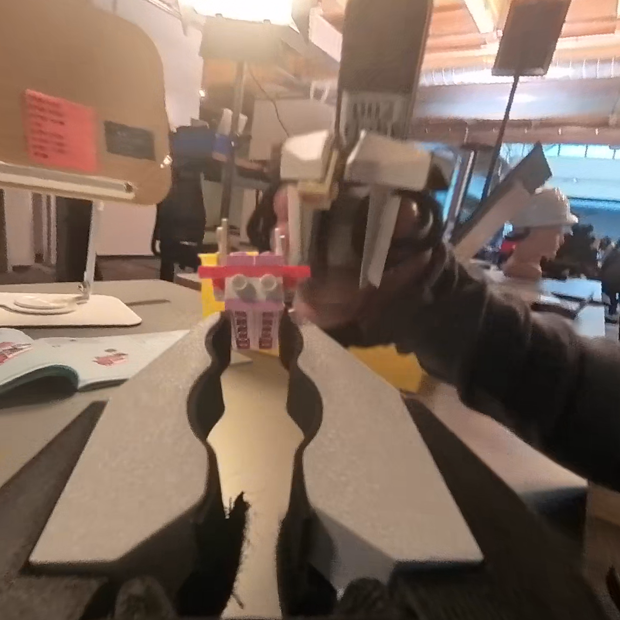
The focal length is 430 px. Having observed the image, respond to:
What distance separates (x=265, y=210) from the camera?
0.708 feet

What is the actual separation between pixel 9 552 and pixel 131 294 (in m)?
0.70

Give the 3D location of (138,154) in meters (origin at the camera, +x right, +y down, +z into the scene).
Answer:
(-0.237, -0.206, 0.590)

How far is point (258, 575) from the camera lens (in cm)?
18.9

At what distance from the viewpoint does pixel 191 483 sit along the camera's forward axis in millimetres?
70

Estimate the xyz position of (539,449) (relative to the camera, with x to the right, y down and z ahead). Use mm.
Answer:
(165, 106, 334)

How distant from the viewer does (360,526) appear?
66mm

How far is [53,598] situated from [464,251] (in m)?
1.26

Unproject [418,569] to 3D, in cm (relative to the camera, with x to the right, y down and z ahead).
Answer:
(1.5, 3.8, 6.2)

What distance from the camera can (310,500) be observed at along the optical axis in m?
0.07

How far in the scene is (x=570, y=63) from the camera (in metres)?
5.24

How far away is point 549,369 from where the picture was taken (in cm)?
31.8

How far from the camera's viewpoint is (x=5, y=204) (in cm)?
358.5

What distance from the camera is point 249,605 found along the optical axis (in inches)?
6.76
